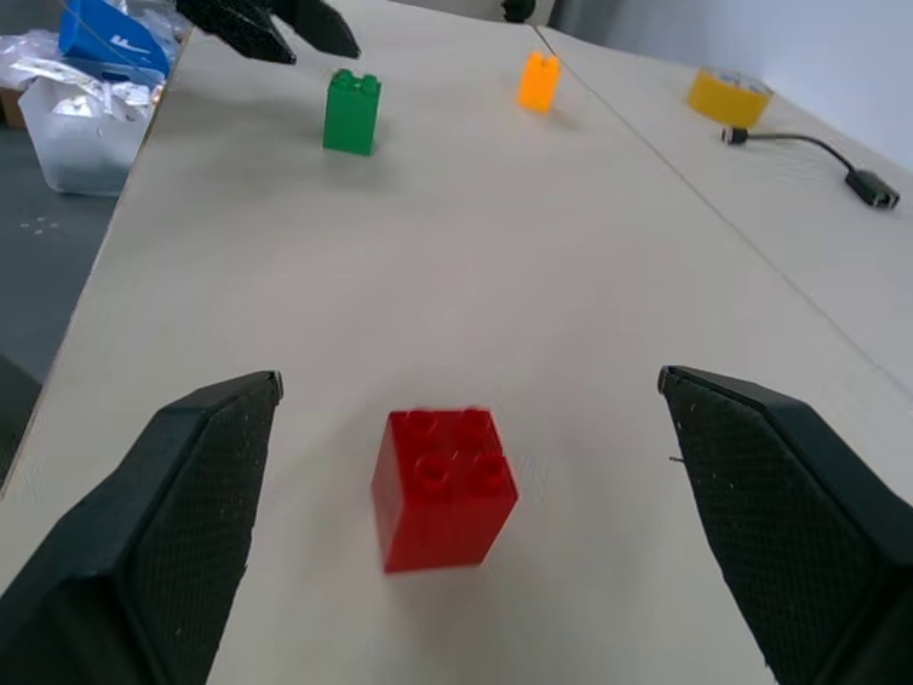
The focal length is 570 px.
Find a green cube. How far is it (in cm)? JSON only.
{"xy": [353, 99], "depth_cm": 32.5}
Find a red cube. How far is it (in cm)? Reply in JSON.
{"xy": [442, 488], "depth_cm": 14.2}
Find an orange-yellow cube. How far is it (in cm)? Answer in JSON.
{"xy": [544, 70], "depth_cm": 47.7}
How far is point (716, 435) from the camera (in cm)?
8.5
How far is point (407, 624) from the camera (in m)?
0.154
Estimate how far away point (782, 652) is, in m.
0.070
